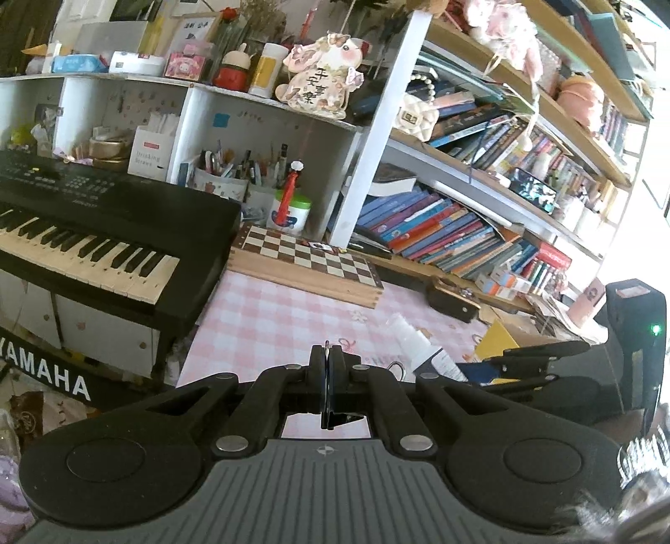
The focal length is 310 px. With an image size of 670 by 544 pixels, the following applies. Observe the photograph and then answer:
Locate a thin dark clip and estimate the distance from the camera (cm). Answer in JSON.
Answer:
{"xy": [335, 412], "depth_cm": 9.7}

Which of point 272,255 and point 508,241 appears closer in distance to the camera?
point 272,255

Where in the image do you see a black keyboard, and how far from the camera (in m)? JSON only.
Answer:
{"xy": [105, 226], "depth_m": 0.448}

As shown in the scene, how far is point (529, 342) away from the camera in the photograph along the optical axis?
18.11 inches

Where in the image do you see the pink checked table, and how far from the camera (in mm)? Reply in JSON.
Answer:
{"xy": [268, 314], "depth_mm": 463}

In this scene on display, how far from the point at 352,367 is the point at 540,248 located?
1.031m

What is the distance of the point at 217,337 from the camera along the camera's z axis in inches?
15.00

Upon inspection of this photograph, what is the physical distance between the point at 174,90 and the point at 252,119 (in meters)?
0.263

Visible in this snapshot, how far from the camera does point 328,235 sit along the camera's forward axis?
26.98 inches

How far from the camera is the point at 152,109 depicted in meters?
0.734

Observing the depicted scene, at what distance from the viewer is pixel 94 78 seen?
1.721 ft

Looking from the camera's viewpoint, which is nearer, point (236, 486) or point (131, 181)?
point (236, 486)

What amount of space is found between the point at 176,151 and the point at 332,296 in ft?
1.556

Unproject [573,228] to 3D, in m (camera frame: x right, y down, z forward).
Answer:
(0.752, -0.151, 0.713)

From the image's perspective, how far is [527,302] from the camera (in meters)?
0.868

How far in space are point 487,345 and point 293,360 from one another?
305mm

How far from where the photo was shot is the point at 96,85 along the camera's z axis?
1.959ft

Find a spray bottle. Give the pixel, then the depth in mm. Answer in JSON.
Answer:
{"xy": [413, 341], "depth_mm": 249}

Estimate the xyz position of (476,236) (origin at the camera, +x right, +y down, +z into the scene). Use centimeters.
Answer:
(42.5, -11.8, 79.1)

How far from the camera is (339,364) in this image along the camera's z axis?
0.111 m

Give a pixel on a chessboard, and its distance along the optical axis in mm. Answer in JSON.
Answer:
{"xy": [306, 257], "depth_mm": 574}
